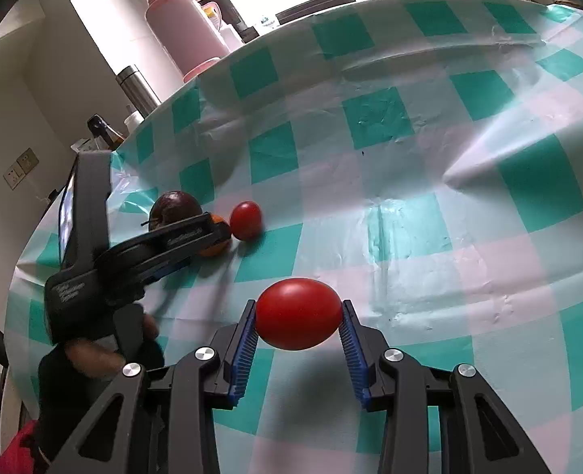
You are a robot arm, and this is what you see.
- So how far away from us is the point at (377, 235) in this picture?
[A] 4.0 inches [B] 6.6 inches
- [B]
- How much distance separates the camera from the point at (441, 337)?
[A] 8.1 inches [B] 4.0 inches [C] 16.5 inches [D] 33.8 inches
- [B]
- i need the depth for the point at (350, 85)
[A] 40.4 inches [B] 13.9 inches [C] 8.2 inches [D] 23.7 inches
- [C]
